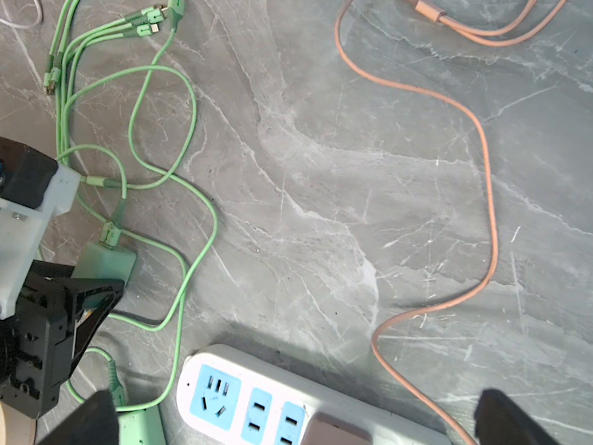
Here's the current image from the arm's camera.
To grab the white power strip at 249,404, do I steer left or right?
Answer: left
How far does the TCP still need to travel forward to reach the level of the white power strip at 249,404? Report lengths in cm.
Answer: 11.7
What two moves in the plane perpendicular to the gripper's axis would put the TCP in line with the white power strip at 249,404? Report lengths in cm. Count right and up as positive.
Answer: -3.5, -15.8
